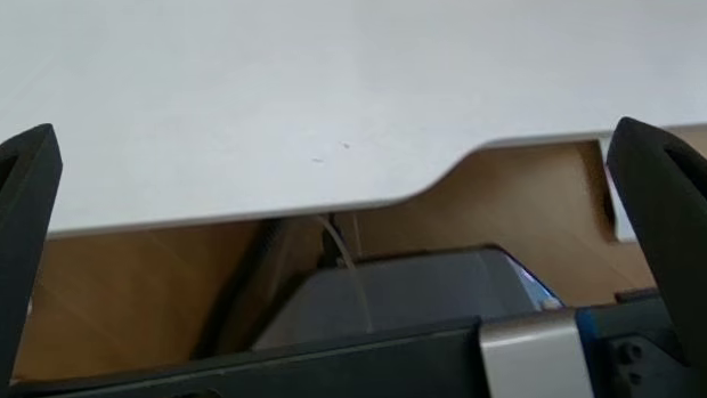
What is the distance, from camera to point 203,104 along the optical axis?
1.066 ft

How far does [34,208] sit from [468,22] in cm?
30.8

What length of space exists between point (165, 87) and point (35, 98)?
55 mm

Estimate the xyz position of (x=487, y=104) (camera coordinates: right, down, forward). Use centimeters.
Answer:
(6.6, -4.8, 37.4)

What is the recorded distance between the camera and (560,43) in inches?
15.59

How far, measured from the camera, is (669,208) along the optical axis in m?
0.11

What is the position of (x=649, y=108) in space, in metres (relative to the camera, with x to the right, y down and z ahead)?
(0.157, -0.049, 0.406)

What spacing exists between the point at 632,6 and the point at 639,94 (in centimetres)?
5.2

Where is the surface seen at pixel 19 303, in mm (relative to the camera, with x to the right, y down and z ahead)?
(-46, 14, 97)

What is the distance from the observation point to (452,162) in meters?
0.36

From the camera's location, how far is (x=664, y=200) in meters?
0.11

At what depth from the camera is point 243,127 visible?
0.33 metres

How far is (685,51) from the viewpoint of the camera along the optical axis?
423mm

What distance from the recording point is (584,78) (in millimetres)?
397

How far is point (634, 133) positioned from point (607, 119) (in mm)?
292

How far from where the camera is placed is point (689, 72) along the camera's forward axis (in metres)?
0.42
